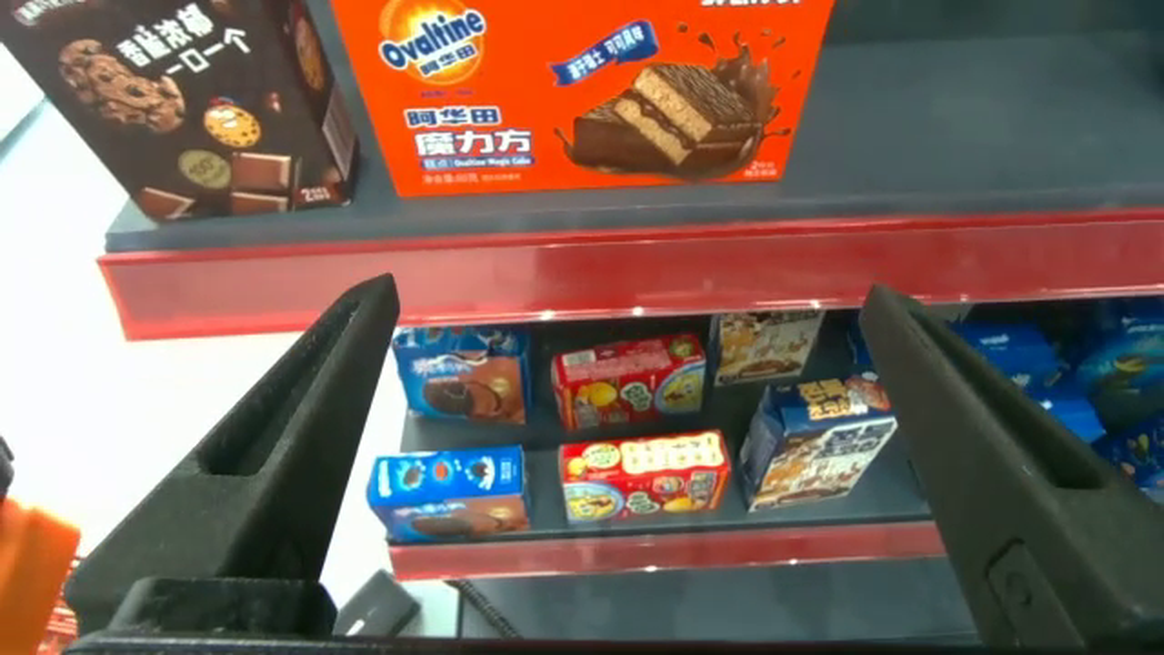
Input: Would taping a card over the left half of the image leave the brown cookie box located at (x=188, y=82) mostly uncovered?
Output: no
Input: If you guide a person facing the camera toward the brown cookie box located at (x=188, y=82) by clock directions, with 12 straight ahead, is it closer to 3 o'clock or 9 o'clock?
Output: 3 o'clock
